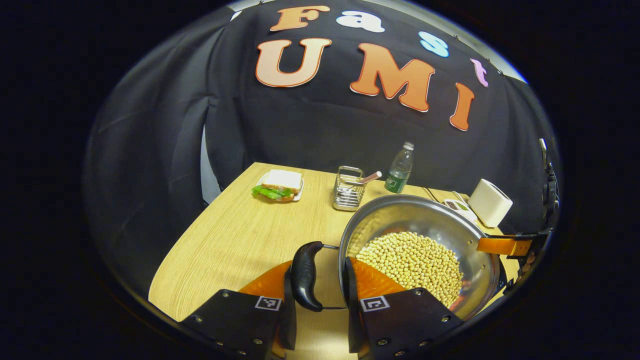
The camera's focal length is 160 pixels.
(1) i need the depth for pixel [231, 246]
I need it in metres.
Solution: About 0.255 m.
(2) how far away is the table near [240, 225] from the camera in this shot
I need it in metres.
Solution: About 0.312 m.
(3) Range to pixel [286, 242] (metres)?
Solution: About 0.304 m.
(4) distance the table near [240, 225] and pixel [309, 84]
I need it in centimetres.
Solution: About 62.6 cm.
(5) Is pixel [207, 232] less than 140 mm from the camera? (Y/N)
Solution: N.
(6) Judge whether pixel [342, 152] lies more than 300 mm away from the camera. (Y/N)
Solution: Y.
